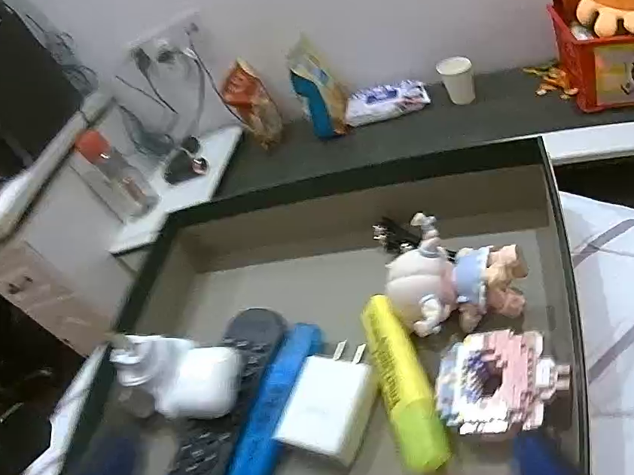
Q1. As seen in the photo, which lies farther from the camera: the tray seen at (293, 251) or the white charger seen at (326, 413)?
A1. the tray

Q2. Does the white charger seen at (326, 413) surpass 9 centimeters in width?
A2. no

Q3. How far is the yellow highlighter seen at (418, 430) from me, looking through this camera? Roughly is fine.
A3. ~8 inches

